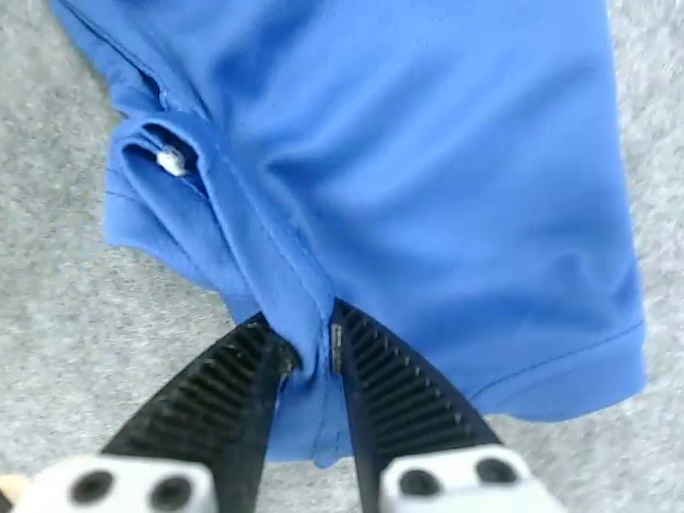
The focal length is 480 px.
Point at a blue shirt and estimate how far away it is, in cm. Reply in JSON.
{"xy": [407, 159], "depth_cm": 15.2}
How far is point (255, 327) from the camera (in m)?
0.12
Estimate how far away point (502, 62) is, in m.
0.14
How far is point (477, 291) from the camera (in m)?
0.17
